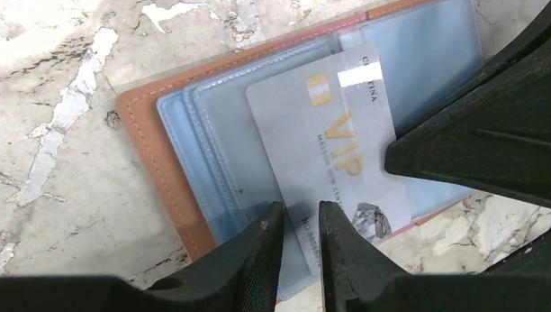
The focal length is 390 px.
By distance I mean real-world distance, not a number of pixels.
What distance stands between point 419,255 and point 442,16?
0.391 feet

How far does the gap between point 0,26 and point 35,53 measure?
11mm

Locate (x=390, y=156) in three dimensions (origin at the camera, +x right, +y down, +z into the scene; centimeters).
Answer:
(4.7, 0.0, 15.6)

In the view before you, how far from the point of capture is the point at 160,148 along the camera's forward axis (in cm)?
14.1

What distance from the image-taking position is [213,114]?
0.14m

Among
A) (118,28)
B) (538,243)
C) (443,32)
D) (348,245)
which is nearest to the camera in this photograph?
(348,245)

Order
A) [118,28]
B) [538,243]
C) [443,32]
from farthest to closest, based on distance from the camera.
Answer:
[538,243] > [443,32] > [118,28]

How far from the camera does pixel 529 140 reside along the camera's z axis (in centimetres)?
13.0

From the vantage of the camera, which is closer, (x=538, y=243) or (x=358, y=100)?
(x=358, y=100)

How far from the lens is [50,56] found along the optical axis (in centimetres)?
13.0

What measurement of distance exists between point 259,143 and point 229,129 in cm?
1.2

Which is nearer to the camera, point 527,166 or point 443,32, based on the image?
point 527,166

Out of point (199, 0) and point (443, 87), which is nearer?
point (199, 0)

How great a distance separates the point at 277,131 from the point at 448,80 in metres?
0.08

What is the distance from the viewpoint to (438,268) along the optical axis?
0.677 ft

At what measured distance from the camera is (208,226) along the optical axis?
0.15 metres

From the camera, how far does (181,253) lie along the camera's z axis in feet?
0.51

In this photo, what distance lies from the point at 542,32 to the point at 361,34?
67 millimetres

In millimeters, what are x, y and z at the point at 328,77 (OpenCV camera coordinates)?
(20, -30, 149)

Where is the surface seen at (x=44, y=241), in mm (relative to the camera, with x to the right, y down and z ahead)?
(-77, 29, 140)

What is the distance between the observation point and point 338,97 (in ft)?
0.50

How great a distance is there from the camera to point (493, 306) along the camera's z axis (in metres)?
0.03

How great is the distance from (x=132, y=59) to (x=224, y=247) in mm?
76
